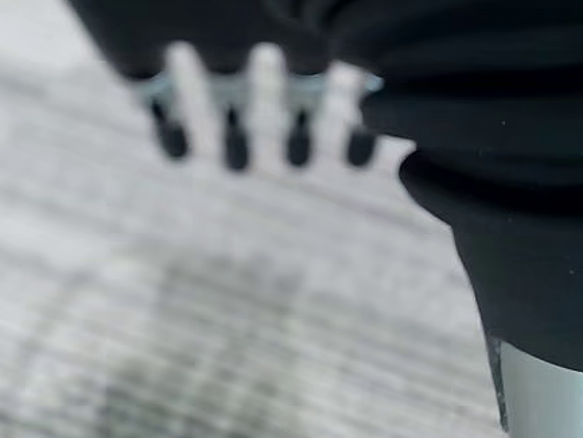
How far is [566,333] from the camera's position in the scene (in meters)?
0.074

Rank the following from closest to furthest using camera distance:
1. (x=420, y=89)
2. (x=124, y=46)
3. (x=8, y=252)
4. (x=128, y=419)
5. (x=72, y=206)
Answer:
(x=420, y=89) < (x=124, y=46) < (x=128, y=419) < (x=8, y=252) < (x=72, y=206)

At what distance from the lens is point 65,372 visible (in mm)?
236

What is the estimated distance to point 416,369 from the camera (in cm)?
25.7

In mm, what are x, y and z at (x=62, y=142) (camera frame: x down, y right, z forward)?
(-60, -178, 331)

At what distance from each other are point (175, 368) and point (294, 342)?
0.236 ft

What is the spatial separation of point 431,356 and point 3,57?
423 mm

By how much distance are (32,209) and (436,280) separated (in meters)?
0.286

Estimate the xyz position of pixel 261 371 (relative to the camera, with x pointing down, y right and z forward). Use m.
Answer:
(0.091, -0.018, 0.247)

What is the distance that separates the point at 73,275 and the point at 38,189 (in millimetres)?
79

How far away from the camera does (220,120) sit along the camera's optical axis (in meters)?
0.154

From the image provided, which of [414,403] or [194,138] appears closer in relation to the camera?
[414,403]

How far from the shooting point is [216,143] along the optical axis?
1.136 ft

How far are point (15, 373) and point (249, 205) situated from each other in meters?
0.178

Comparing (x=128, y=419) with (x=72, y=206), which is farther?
(x=72, y=206)

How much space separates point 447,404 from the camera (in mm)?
246

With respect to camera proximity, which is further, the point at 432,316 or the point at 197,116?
the point at 197,116

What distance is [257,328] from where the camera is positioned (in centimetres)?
26.2

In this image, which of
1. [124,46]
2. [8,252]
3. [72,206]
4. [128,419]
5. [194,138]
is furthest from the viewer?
[194,138]

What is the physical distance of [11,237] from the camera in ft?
0.919

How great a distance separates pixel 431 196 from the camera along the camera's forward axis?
76 millimetres

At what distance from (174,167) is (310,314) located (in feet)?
0.514

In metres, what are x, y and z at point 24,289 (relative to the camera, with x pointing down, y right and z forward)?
(0.044, -0.167, 0.262)
